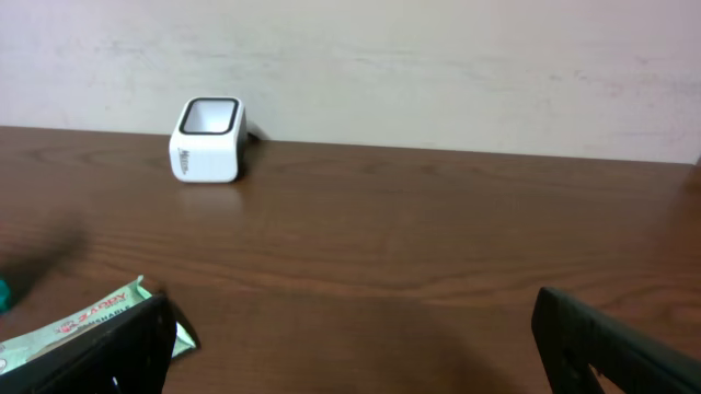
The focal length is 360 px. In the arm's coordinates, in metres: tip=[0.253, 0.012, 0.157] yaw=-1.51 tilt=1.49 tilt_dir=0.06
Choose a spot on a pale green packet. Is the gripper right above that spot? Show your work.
Pale green packet: at (23, 348)
Where the gripper would land: below the picture
Error right in the picture ≈ -0.203 m
Error up in the picture ≈ 0.079 m
Picture right, in the arm's axes = (cos(yaw), sin(yaw)) = (cos(-1.51), sin(-1.51)) = (0.061, -0.998)
Picture up, in the arm's axes = (-sin(yaw), cos(yaw)) = (0.998, 0.061)
Move = error right · picture right + error up · picture up = -0.203 · (0.061, -0.998) + 0.079 · (0.998, 0.061) = (0.066, 0.207) m
Target = tip + move = (0.253, 0.012) + (0.066, 0.207) = (0.319, 0.219) m
Length of the move = √(0.066² + 0.207²) = 0.217 m
Lined up (within 0.02 m)? 0.217 ≥ 0.02, so no
